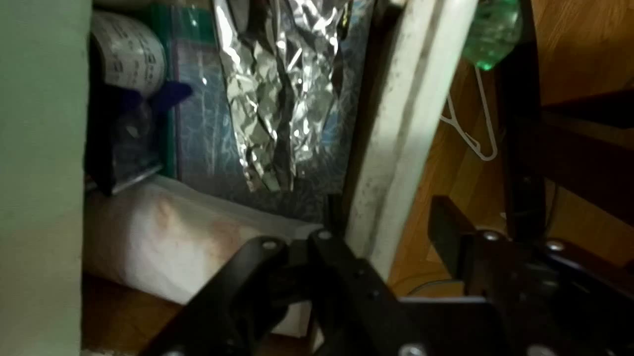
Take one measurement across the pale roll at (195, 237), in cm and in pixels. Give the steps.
Real size ≈ 7.7 cm
Endpoints: (176, 302), (209, 195)
Size in pixels = √((209 - 176)² + (302 - 195)²) = 112 px
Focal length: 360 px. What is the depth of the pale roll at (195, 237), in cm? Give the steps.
Distance from the camera = focal length · real size / size in pixels = 360 · 7.7 / 112 = 24.8 cm
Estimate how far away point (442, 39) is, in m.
0.129
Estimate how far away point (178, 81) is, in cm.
24.5
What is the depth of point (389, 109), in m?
0.141
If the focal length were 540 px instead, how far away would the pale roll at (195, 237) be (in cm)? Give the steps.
Distance from the camera = focal length · real size / size in pixels = 540 · 7.7 / 112 = 37.1 cm
